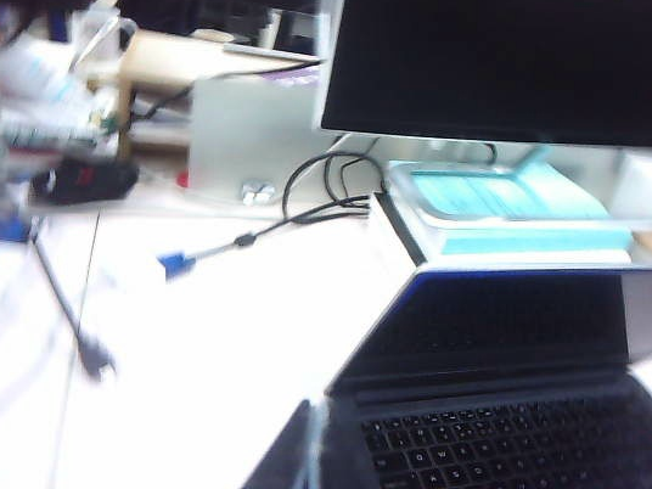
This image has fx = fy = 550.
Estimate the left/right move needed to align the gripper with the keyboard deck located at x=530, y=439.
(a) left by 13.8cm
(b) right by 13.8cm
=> b
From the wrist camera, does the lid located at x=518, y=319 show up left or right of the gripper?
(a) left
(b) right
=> b
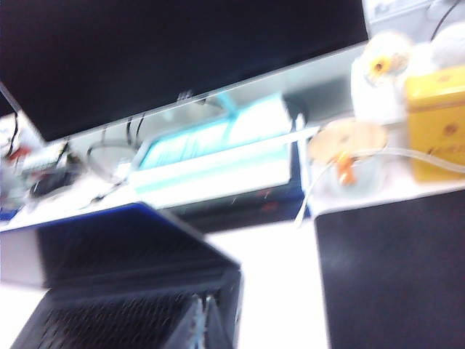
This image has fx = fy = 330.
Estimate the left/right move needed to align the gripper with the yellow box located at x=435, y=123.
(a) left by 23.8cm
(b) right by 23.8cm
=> b
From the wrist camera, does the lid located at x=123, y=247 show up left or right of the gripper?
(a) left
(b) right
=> a
